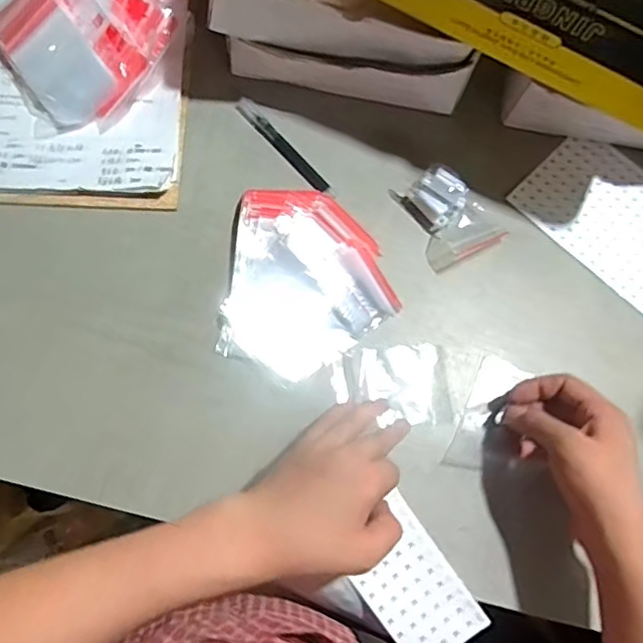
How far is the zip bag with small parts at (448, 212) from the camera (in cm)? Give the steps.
Edge pixels: (425, 170), (471, 257)
Physical size across the view ~ 9.0 cm
Size in pixels = sqrt((471 - 425)**2 + (257 - 170)**2) = 98 px
Focal length ~ 570 px
Distance = focal length * physical size / size in pixels = 570 * 9.0 / 98 = 52.3 cm
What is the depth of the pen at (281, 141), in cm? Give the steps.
Edge pixels: (239, 101), (326, 193)
Physical size across the view ~ 12.3 cm
Size in pixels = sqrt((326 - 239)**2 + (193 - 101)**2) = 127 px
Distance = focal length * physical size / size in pixels = 570 * 12.3 / 127 = 55.2 cm
